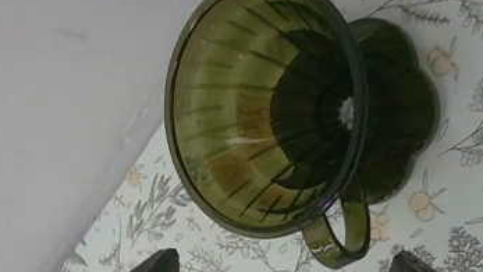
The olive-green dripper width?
It measures about 12.3 cm.

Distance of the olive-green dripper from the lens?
Maybe 27.7 cm.

